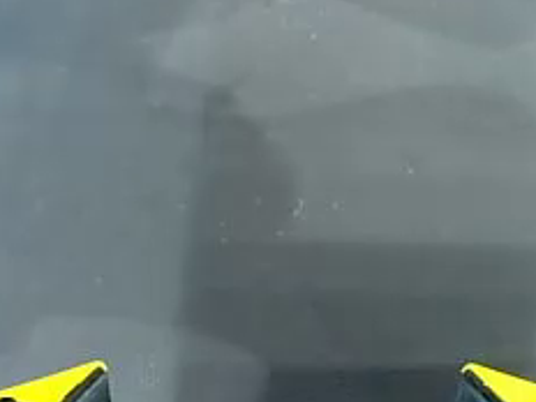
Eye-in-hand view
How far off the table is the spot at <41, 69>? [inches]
0.0
